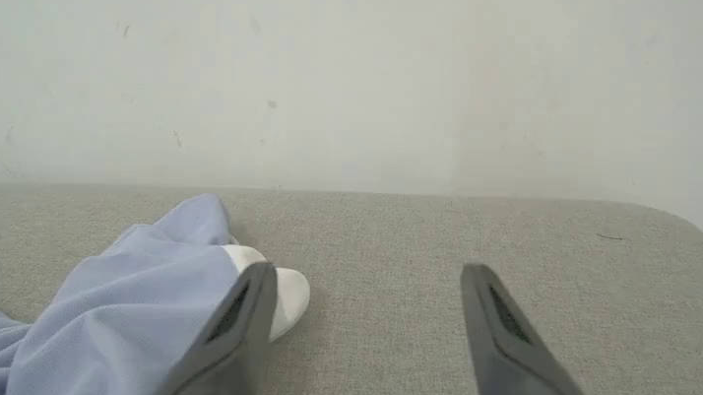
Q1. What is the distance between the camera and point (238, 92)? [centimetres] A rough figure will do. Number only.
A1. 58

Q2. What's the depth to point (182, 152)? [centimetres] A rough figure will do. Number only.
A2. 63

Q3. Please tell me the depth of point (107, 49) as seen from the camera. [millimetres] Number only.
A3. 565

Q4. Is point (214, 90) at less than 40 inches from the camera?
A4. Yes.

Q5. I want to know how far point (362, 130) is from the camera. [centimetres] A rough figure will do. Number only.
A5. 59

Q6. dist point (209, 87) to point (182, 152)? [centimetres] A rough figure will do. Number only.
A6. 10

